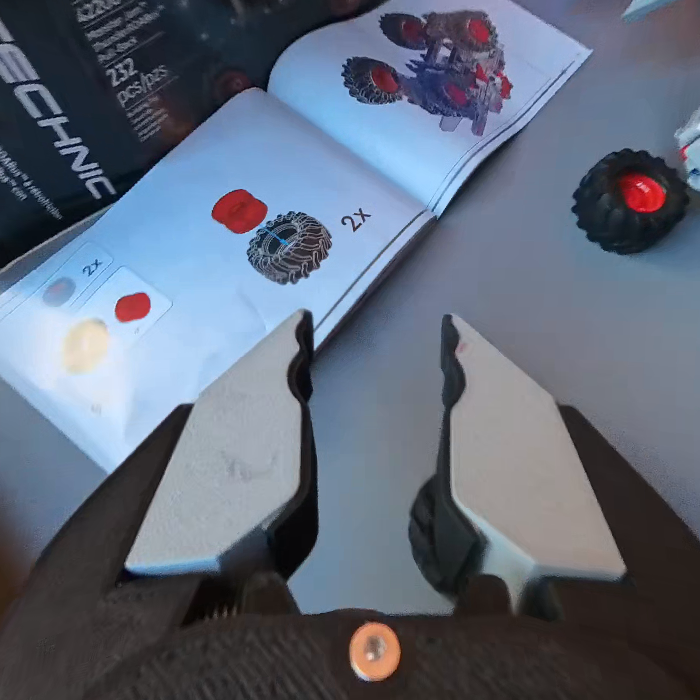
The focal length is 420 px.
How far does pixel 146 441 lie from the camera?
0.086 m

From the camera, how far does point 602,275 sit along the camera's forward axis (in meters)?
0.231

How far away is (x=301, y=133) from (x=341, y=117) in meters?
0.025

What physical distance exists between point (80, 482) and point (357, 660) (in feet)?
0.574

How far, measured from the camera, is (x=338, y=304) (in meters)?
0.202

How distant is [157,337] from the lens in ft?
0.644

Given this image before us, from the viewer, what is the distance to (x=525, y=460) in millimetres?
77

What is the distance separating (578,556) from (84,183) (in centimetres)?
23.8

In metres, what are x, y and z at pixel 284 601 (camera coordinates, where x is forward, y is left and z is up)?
(0.058, 0.009, -0.034)

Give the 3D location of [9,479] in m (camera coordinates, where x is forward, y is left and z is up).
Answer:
(0.183, 0.138, -0.053)

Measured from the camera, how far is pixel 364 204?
0.221m

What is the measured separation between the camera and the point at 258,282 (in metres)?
0.206

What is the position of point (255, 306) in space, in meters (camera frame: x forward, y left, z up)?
(0.202, 0.044, 0.020)

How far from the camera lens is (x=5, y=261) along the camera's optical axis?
0.686 feet

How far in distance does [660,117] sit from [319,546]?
13.32 inches

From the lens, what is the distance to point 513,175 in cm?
24.9

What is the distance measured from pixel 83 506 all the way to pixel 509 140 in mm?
280
